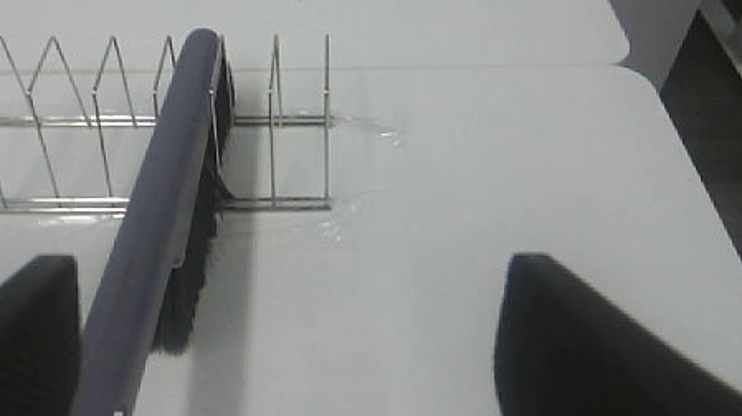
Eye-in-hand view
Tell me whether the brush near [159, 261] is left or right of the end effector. Left, no doubt.
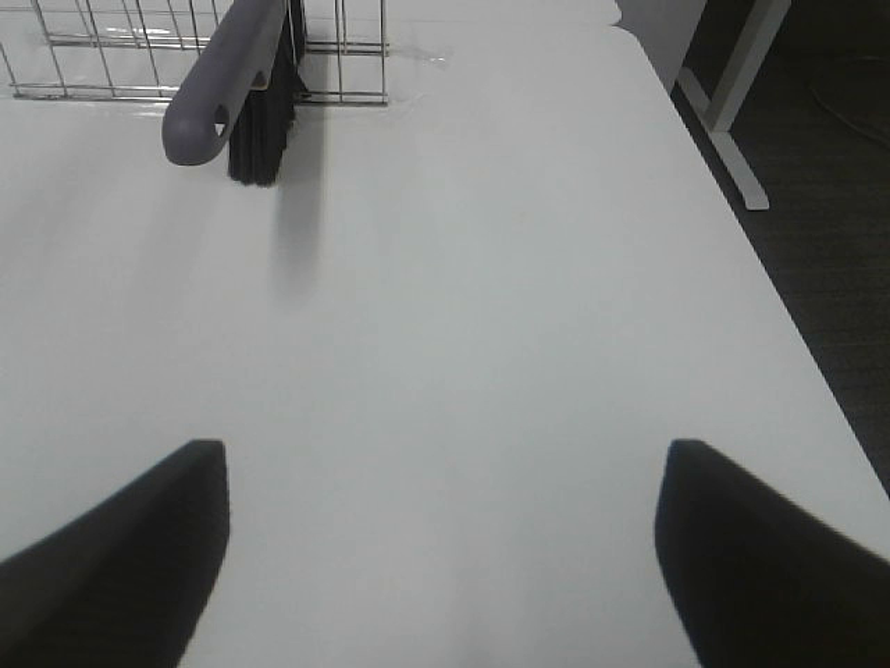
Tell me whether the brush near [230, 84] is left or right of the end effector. Left, no doubt.
